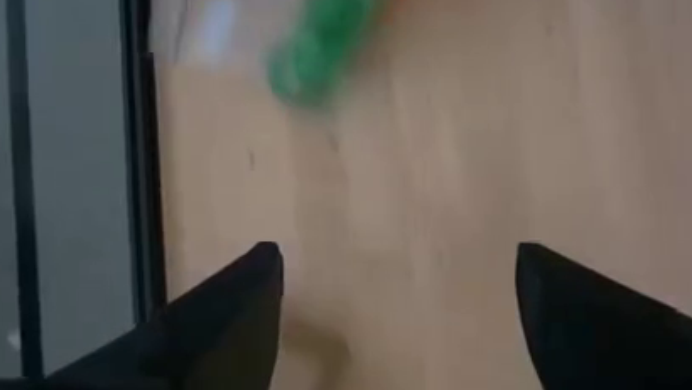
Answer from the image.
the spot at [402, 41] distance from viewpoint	40 centimetres
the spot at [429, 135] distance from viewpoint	39 centimetres
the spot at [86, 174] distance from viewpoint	66 centimetres
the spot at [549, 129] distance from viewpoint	37 centimetres
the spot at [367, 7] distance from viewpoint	39 centimetres
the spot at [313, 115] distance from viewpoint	43 centimetres
